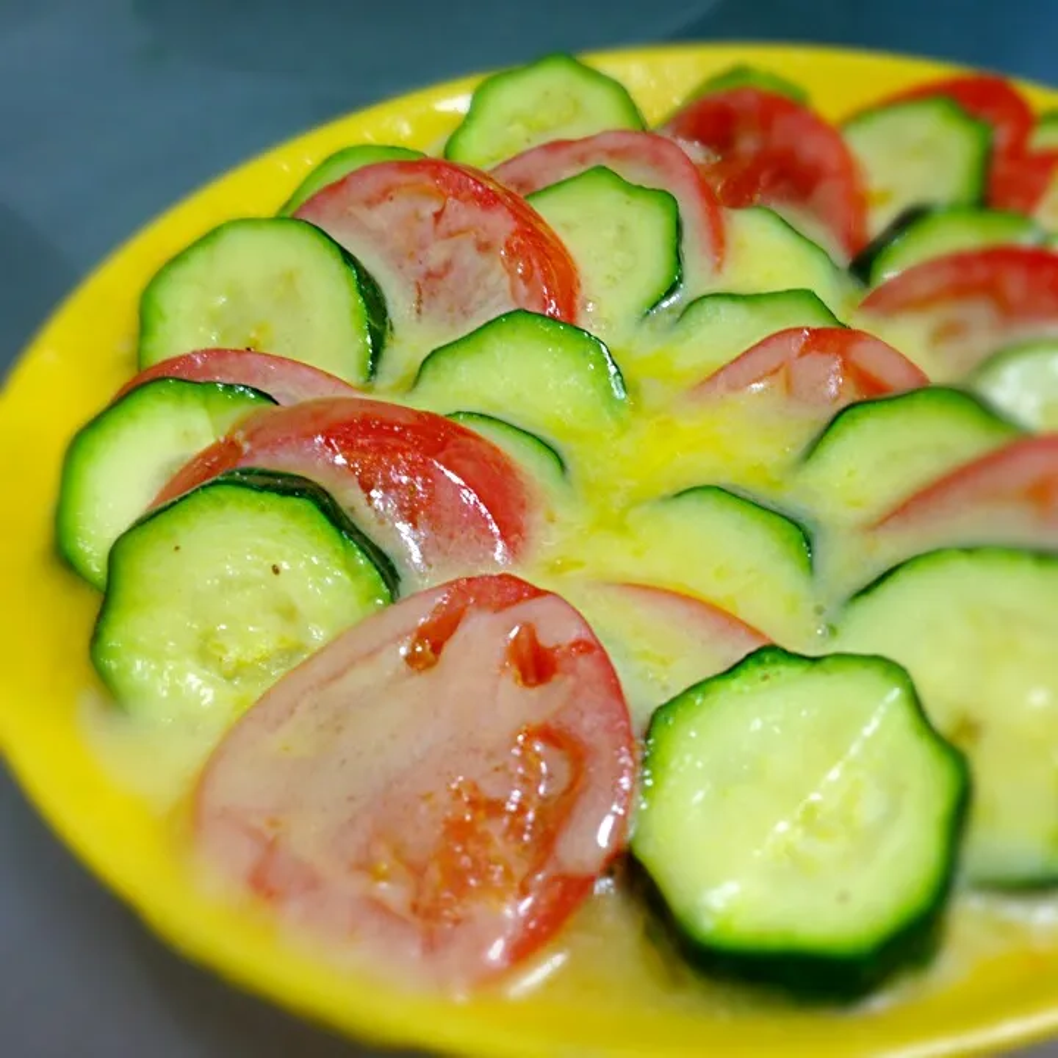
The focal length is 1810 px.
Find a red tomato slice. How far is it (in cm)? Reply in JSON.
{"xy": [432, 782], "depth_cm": 23.8}
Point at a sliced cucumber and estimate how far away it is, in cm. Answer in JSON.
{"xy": [803, 820], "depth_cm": 22.9}
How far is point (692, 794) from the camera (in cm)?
23.2
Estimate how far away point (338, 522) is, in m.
0.263
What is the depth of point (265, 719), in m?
0.248
